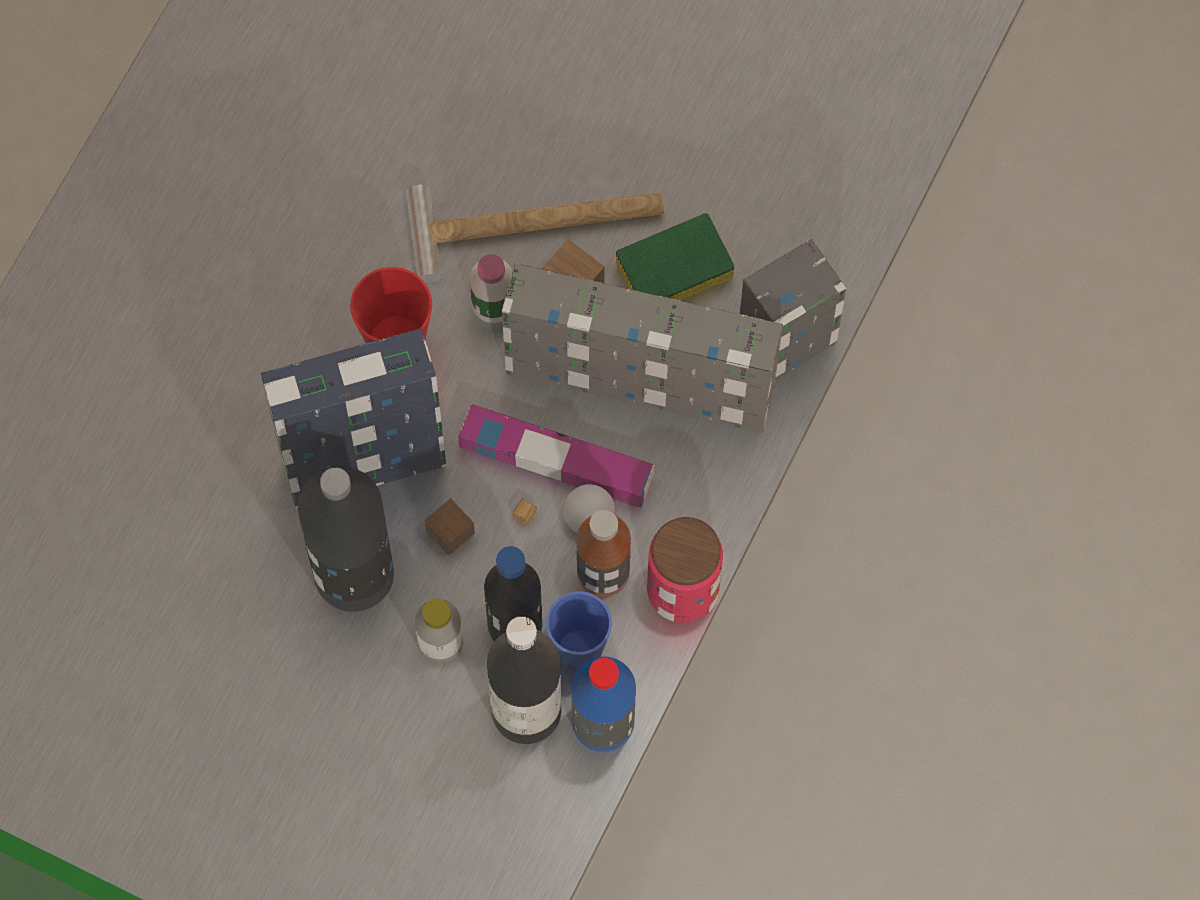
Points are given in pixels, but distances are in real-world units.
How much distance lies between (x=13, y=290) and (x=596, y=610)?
773 millimetres

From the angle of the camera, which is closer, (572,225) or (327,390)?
(327,390)

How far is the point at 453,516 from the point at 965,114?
2.518 ft

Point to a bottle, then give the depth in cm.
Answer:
(603, 554), 381.7 cm

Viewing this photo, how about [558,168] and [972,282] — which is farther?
[972,282]

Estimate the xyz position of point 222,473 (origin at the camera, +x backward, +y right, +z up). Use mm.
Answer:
(-3986, -419, -26)

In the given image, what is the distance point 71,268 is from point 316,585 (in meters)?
0.478

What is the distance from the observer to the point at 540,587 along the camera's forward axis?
12.462ft

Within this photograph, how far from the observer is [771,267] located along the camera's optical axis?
12.766 feet

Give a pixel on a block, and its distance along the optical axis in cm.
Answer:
(524, 512), 395.2 cm

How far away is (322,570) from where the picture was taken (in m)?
3.817

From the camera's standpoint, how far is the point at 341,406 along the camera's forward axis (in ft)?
12.212

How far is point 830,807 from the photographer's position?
4547mm

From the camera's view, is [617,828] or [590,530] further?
[617,828]

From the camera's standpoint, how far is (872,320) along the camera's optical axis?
476.8cm

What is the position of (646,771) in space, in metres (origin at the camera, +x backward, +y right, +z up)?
(-4.562, 0.059, -0.408)

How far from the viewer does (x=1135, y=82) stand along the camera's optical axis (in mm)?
4884

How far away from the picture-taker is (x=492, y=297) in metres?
3.976

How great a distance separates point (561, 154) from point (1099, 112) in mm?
1049
